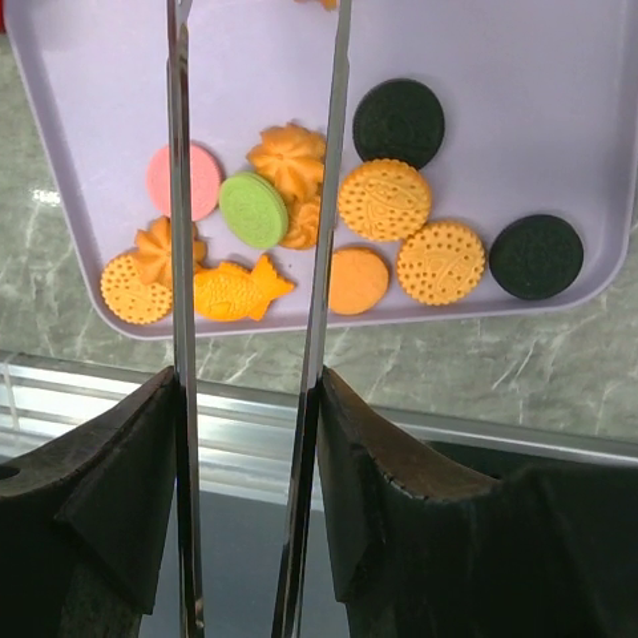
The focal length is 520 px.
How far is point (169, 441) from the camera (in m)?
0.126
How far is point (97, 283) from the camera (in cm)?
33.4
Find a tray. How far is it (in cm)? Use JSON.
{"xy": [523, 108], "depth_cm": 26.0}
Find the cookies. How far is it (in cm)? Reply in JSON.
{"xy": [383, 200], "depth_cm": 27.0}
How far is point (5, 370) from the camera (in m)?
0.388
